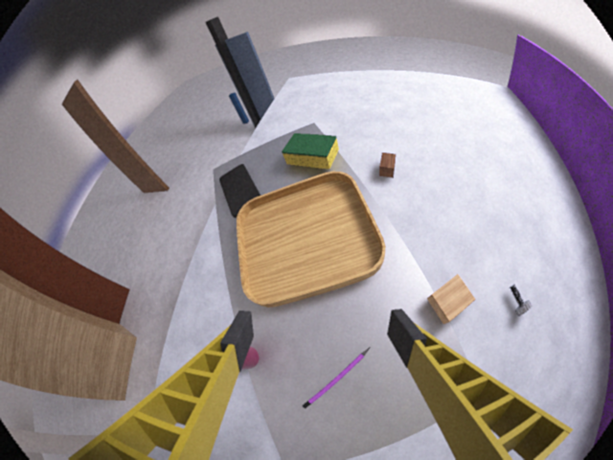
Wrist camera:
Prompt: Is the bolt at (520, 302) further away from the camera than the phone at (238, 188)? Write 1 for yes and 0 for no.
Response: 0

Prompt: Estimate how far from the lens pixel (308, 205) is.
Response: The z-distance from the camera to pixel (308, 205) is 0.415 m.

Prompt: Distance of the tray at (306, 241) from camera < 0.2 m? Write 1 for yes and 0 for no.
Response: 0

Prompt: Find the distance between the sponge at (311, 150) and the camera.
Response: The distance from the camera to the sponge at (311, 150) is 0.438 m.

